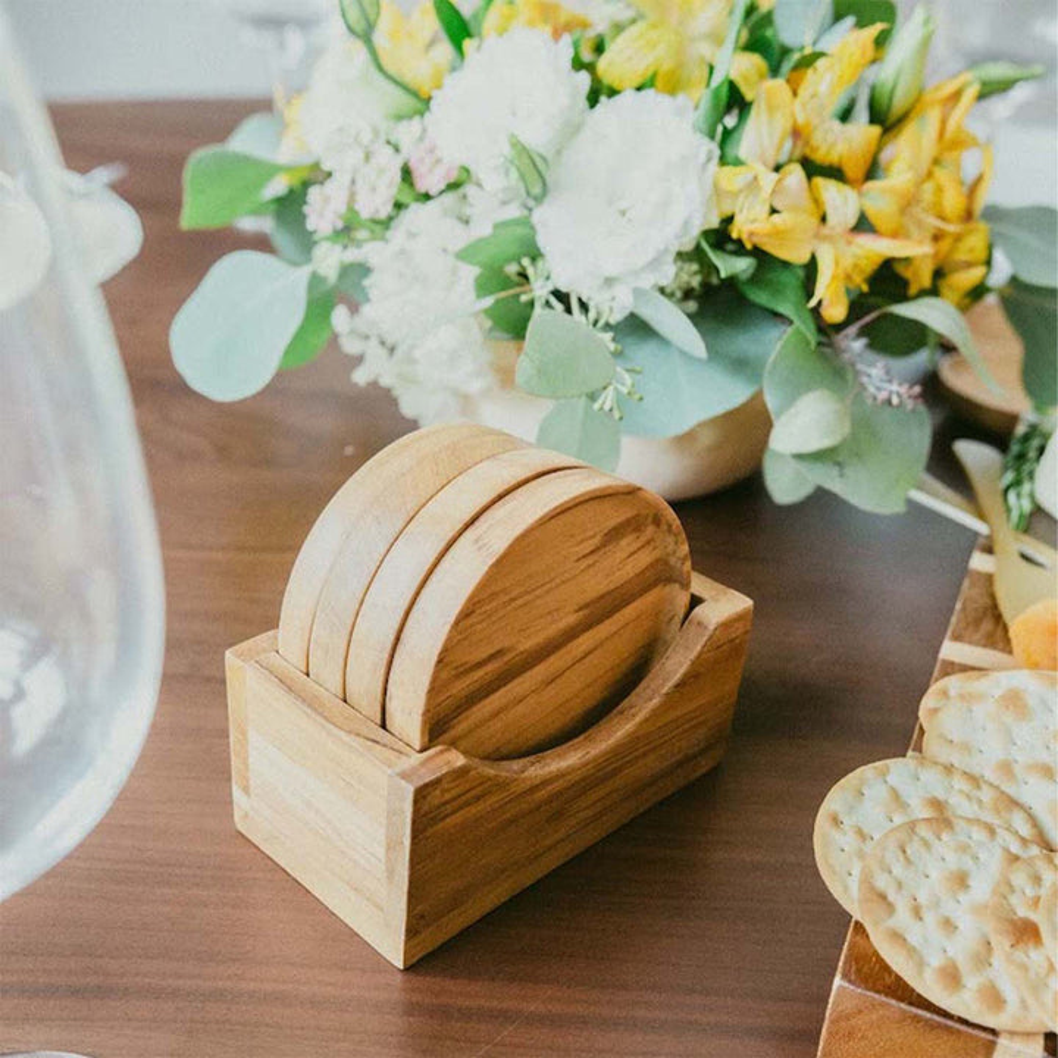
Estimate how far the cracker at (901, 804) lies from the teak wood coaster set at (473, 684) in the physical scene. In cm, please. Round it.
Roughly 12 cm

Would you say the cracker at (901, 804) sits under 27 cm away from the camera?
No

Which one is more in the foreground, the teak wood coaster set at (473, 684) or the surface at (779, 44)?
The teak wood coaster set at (473, 684)

